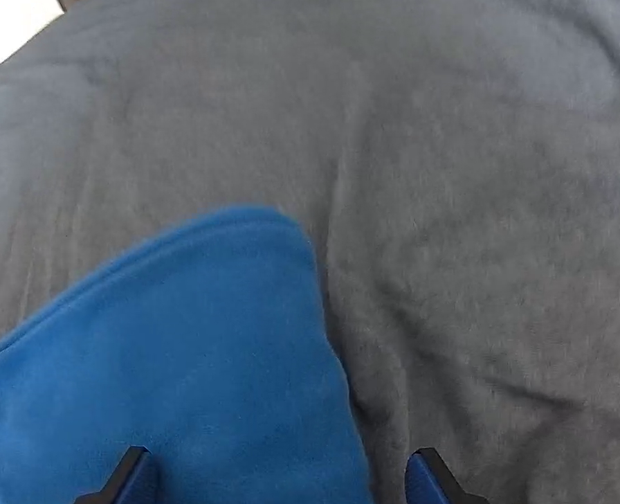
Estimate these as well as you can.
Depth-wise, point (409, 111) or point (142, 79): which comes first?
The nearer one is point (409, 111).

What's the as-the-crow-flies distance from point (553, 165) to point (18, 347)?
9.7 inches or so.

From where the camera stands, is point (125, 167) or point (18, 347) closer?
point (18, 347)

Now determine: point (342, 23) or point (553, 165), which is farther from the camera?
point (342, 23)

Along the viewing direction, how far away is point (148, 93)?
Around 13.3 inches.

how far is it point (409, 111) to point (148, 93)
It's about 9.1 inches.

